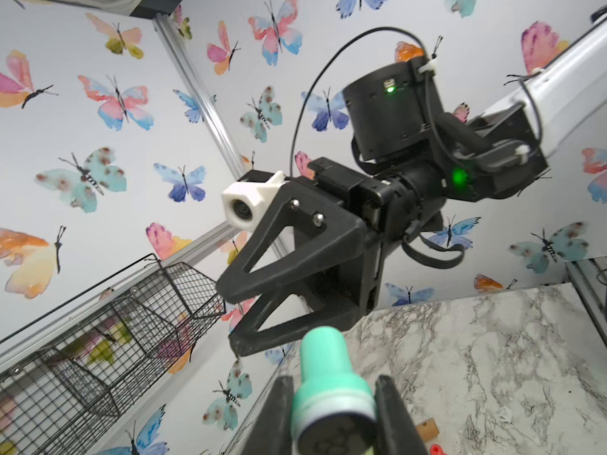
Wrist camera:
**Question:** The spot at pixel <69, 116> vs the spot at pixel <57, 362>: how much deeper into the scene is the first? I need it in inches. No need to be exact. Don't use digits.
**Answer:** Four inches.

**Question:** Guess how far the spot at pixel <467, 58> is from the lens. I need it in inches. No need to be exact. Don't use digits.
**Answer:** Twenty-two inches.

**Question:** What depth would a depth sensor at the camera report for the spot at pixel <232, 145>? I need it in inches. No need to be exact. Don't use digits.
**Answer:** Thirty-five inches.

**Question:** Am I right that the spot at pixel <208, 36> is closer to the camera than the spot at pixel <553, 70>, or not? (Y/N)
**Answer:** N.

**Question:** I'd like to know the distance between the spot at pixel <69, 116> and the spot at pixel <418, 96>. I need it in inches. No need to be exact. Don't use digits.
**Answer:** Twenty-six inches.

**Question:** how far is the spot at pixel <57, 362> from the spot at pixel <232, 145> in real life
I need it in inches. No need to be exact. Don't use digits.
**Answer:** Twenty-four inches.

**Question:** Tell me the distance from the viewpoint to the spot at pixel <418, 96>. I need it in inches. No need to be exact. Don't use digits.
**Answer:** Eight inches.

